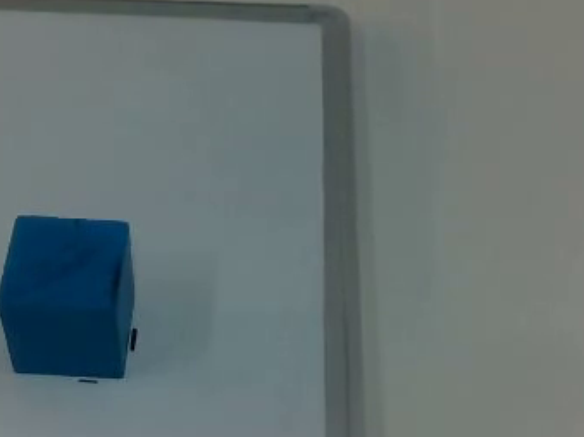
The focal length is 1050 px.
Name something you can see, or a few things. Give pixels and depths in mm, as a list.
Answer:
- white table (569, 293): 508 mm
- blue cube (71, 296): 420 mm

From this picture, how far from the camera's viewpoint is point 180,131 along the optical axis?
571 millimetres

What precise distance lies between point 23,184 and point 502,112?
10.41 inches

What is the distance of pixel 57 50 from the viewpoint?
0.615m

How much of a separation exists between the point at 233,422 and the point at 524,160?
229mm

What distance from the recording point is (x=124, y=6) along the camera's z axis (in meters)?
0.647

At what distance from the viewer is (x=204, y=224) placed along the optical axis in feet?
1.716

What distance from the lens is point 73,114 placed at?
1.893ft

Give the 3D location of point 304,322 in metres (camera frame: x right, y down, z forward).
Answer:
(0.006, 0.048, 0.483)

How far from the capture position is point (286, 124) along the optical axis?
579 millimetres

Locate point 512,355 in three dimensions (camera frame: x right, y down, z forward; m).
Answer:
(0.099, 0.062, 0.479)

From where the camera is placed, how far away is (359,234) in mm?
527

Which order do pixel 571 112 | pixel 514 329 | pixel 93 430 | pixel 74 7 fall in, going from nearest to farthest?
pixel 93 430
pixel 514 329
pixel 571 112
pixel 74 7

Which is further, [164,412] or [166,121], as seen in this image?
[166,121]

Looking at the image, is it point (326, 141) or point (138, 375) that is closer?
point (138, 375)

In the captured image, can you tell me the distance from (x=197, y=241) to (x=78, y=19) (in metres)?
0.197

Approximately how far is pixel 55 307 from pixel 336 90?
24.5cm

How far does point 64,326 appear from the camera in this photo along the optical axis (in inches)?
16.80
